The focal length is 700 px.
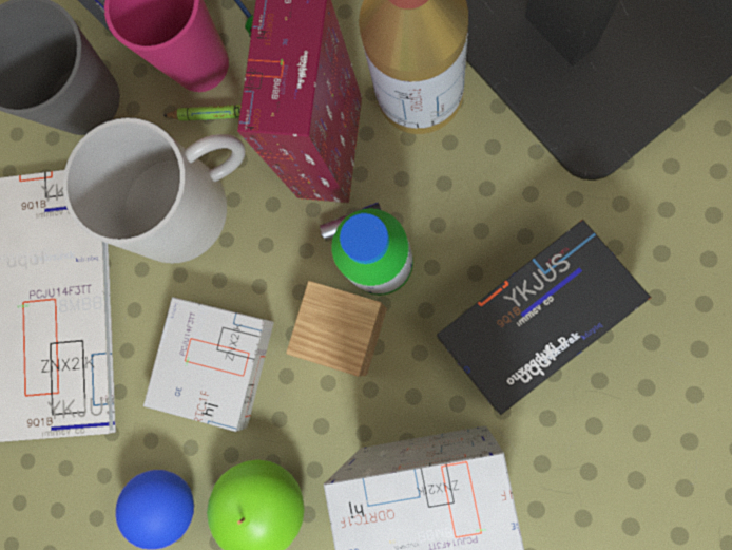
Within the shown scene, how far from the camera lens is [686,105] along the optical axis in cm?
53.0

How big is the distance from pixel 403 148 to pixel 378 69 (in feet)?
0.356

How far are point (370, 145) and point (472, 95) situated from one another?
0.089m

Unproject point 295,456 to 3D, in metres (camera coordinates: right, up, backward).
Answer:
(-0.054, -0.140, -0.540)

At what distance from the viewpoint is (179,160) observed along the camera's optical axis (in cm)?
48.1

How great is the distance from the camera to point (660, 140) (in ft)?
1.768

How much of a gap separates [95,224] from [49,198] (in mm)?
98

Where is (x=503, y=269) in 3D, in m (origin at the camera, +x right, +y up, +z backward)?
(0.106, 0.004, -0.540)

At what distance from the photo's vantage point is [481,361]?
464mm

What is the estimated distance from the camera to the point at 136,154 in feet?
1.800

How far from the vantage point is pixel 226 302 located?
0.562 m

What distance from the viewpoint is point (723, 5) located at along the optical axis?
15.62 inches

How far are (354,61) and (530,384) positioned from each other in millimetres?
295

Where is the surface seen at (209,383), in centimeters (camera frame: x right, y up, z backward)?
(-11.8, -8.2, -52.4)

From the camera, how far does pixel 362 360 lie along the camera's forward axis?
0.489 m

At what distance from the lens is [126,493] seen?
0.502 m
